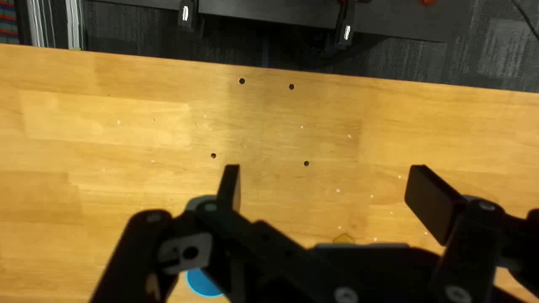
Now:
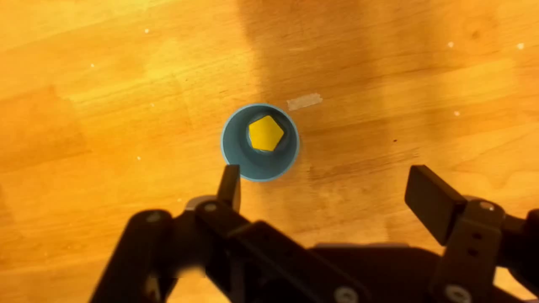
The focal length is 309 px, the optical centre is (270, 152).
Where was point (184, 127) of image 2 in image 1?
hidden
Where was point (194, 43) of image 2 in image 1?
[184, 179]
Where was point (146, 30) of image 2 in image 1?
[152, 161]
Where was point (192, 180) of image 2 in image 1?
hidden
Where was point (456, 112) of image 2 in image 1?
hidden
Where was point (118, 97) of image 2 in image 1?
[117, 196]
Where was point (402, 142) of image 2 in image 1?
hidden
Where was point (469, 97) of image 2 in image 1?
hidden
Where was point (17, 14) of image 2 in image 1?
[52, 118]
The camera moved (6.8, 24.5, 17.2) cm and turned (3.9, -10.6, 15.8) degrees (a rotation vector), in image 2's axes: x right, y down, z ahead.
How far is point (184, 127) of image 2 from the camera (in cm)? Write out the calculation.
Match in image 1: hidden, so can't triangulate
Depth by eye: about 40.5 cm
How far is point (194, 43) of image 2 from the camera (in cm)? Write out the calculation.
Match in image 1: (184, 179)
Lens distortion: small
With the camera's turn undone = (184, 179) rotated by (-3.9, 10.6, -15.8) degrees = (255, 213)
Disparity in y = 213 - 43 = 170 px
Pixels from centre = 213 - 152 = 61 px
Depth = (focal length * move down - pixels from centre * move ahead) / disparity = (309 * 24.5 - 61 * 17.2) / 170 = (7570.5 - 1049.2) / 170 = 6521.3 / 170 = 38.4 cm
